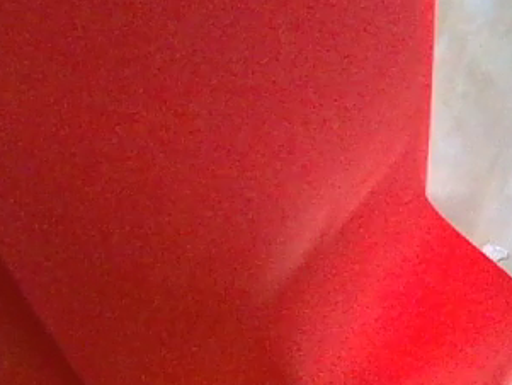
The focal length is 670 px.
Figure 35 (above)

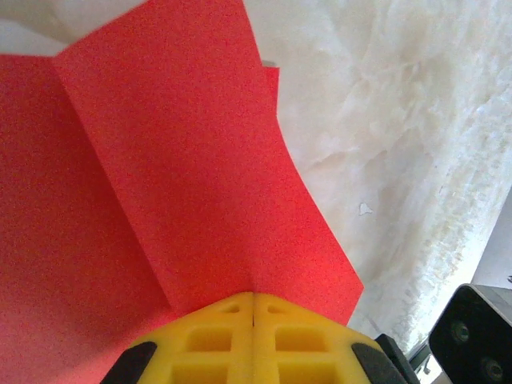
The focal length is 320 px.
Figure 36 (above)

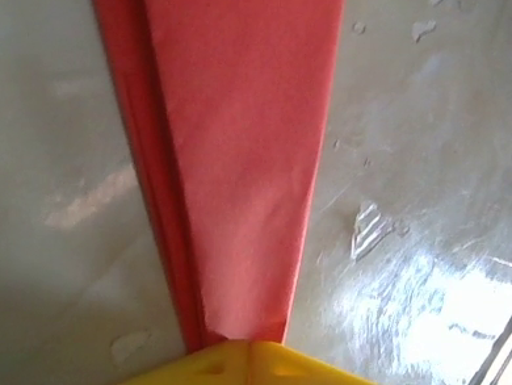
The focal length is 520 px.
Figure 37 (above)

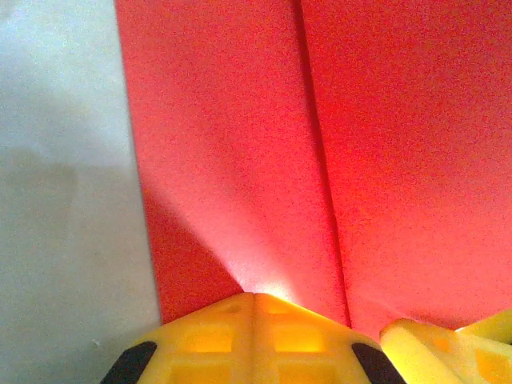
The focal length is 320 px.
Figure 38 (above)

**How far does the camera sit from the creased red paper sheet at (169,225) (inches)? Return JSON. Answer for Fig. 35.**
{"estimate_in": 2.7}

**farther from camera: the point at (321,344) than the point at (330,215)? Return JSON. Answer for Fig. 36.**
{"estimate": false}

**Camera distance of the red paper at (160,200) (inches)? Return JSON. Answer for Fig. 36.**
{"estimate_in": 3.1}

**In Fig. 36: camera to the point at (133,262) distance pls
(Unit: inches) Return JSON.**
{"estimate_in": 3.2}

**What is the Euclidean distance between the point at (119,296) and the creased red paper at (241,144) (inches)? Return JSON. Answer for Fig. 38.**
{"estimate_in": 1.6}

